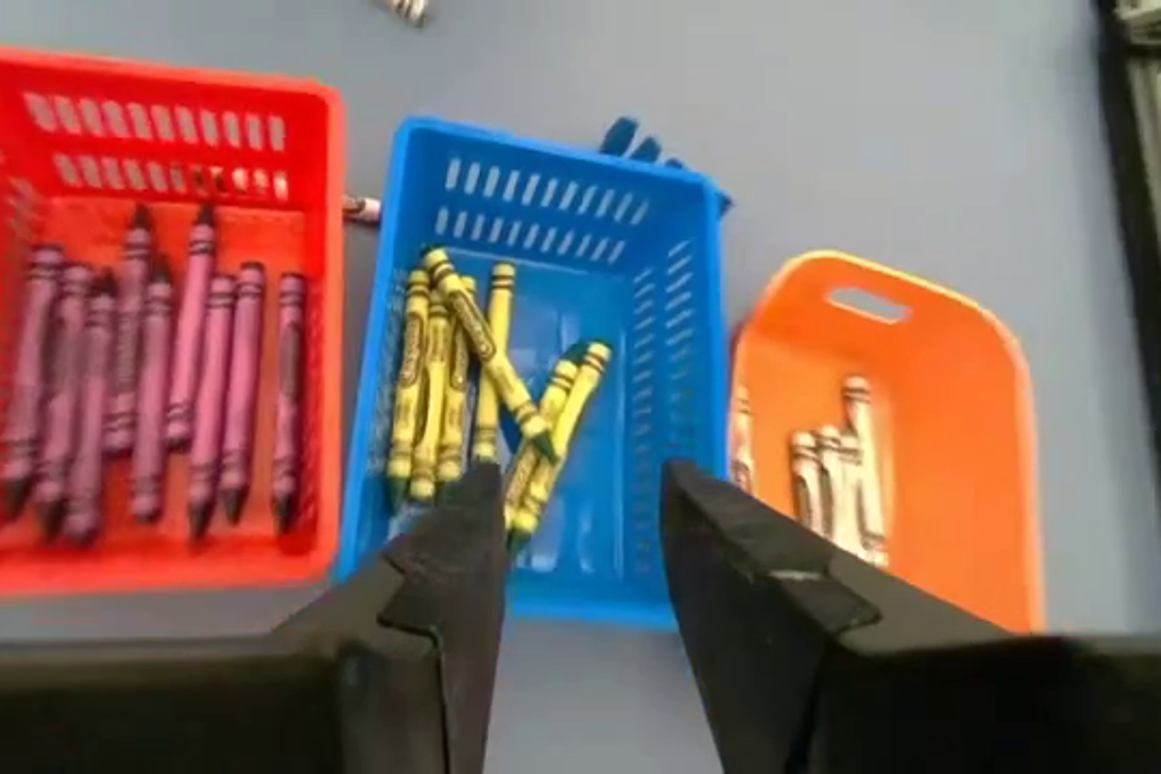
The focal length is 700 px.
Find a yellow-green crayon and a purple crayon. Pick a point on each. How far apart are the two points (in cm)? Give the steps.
Yellow-green crayon: at (510, 388), depth ≈ 25.4 cm
Purple crayon: at (235, 480), depth ≈ 22.6 cm
Gap across the image ≈ 9.4 cm
Depth gap = 25.4 − 22.6 = 2.8 cm
Straight-line distance = √(gap across the image² + depth gap²) = √(9.4² + 2.8²) = 9.8 cm
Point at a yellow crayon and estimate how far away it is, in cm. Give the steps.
Pixel: (416, 299)
Edge pixels: (395, 508), (422, 271)
Size in pixels = √((422 − 395)² + (508 − 271)²) = 239 px
Real size ≈ 8.7 cm
Depth = focal length × real size ÷ size in pixels = 700 × 8.7 ÷ 239 = 25.5 cm
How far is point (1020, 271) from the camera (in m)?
0.35
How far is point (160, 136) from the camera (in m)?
0.23
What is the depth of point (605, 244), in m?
0.28
